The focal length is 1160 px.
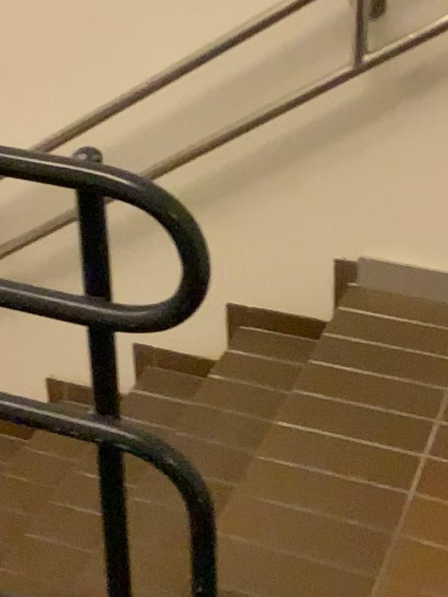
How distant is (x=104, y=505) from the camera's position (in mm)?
1632

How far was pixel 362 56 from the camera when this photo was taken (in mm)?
2369

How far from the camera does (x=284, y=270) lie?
107 inches

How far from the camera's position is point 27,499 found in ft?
9.68

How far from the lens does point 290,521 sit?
206cm

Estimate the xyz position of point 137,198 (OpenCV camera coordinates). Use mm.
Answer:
(-90, -103, 1192)

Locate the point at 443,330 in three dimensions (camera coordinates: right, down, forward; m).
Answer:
(0.48, 0.07, 2.52)

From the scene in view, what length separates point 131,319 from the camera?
4.36 ft

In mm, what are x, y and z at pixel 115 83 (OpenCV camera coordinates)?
(-253, -499, 2668)

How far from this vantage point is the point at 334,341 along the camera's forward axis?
2.54m

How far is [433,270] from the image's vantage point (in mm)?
2600

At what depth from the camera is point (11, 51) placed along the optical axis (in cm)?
271
